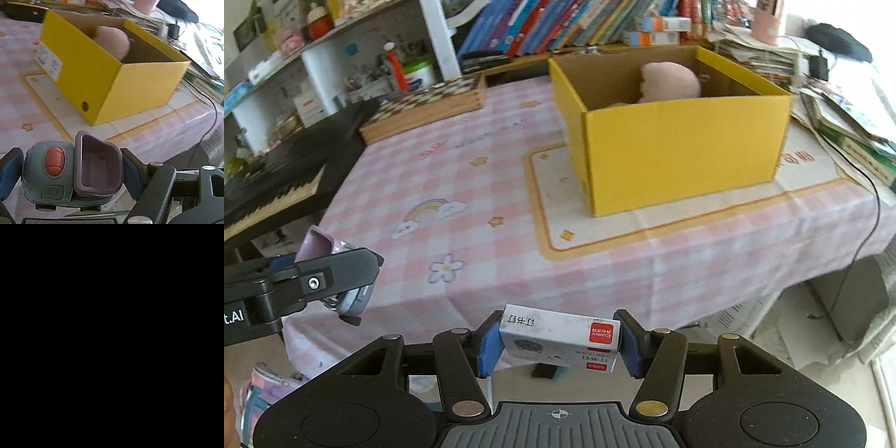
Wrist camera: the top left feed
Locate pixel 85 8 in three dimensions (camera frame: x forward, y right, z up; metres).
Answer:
(0.896, -0.096, 0.414)

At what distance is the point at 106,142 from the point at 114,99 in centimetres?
24.2

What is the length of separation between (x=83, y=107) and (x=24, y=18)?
0.419 m

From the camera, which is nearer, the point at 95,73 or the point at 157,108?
the point at 95,73

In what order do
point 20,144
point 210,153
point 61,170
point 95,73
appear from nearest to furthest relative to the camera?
point 61,170
point 20,144
point 95,73
point 210,153

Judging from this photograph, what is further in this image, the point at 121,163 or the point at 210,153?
the point at 210,153

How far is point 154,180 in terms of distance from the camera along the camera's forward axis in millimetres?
91

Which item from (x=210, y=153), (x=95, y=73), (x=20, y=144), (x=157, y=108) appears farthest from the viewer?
(x=210, y=153)

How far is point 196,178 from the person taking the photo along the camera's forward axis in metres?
0.097

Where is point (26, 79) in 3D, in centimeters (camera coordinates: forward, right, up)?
(41.8, -15.7, 6.0)

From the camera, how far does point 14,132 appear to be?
31.0cm

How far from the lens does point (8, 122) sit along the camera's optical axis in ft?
1.048

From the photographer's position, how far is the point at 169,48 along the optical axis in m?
0.521

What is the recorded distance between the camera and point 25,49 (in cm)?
50.6

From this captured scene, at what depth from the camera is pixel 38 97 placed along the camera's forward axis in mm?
392

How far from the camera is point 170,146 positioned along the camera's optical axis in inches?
22.01

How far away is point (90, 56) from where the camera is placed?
1.193 ft

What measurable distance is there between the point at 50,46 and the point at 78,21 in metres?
0.099

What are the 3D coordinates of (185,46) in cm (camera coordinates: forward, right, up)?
(98.3, 32.9, 27.4)

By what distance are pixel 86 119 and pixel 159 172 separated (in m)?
0.305

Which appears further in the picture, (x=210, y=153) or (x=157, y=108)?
(x=210, y=153)

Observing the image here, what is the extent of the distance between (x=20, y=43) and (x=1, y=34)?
6.2 cm

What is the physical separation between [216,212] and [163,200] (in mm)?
19
